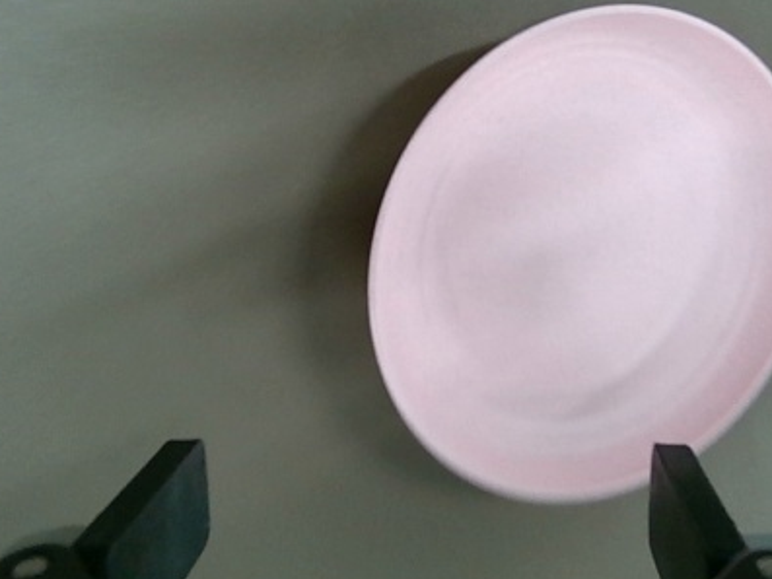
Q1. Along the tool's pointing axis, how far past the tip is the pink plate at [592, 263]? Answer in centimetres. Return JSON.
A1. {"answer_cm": 16.0}

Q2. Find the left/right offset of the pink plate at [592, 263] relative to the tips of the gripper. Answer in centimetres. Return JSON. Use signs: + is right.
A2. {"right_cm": 6.0}

